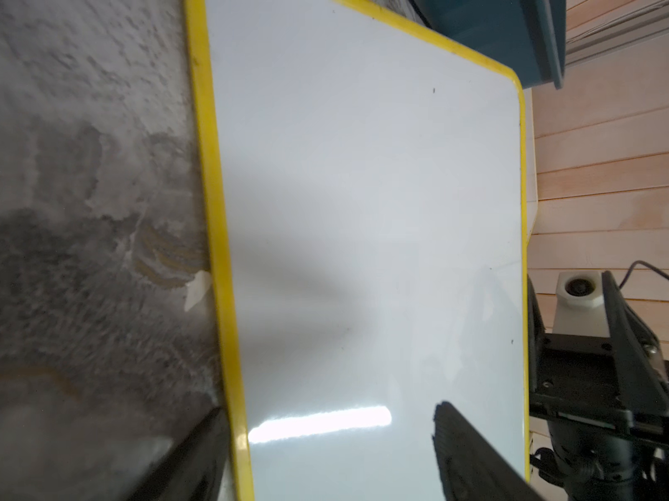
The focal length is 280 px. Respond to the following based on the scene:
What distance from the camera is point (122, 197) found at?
75 mm

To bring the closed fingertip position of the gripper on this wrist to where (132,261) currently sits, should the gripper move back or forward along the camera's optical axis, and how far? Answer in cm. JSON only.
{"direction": "back", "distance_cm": 1.8}

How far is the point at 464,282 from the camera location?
0.552 ft

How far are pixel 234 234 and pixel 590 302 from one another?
0.312m

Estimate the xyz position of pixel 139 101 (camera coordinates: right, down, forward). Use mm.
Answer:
(-54, -39, 77)

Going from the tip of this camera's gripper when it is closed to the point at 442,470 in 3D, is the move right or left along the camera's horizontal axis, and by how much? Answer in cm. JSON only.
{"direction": "right", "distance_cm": 3.4}

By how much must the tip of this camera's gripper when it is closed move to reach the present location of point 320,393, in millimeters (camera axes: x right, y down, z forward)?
(-5, 4, 23)

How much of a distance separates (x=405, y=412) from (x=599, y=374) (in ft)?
0.550

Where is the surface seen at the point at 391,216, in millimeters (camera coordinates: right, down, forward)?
(27, -15, 137)

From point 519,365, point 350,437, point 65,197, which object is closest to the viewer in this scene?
point 65,197

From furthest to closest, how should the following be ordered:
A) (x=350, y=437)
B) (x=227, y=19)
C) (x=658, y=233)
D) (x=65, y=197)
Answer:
(x=658, y=233)
(x=350, y=437)
(x=227, y=19)
(x=65, y=197)

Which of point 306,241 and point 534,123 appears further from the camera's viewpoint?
point 534,123

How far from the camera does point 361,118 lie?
0.126m

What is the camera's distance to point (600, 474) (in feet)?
0.649

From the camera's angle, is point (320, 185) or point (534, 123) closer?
point (320, 185)

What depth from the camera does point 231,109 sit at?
0.092m

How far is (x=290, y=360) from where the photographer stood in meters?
0.109

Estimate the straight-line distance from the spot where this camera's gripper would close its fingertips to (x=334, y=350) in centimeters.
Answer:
2.9

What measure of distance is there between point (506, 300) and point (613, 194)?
552mm

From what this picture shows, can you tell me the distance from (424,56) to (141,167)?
0.142 metres

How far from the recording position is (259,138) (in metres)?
0.099

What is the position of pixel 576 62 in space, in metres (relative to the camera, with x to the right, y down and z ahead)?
(0.480, -0.349, 0.570)

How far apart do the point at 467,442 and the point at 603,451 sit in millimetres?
211

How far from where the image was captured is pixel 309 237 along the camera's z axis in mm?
113

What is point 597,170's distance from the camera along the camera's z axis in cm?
55.3

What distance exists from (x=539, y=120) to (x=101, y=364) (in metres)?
0.787

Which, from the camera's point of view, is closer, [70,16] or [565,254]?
[70,16]
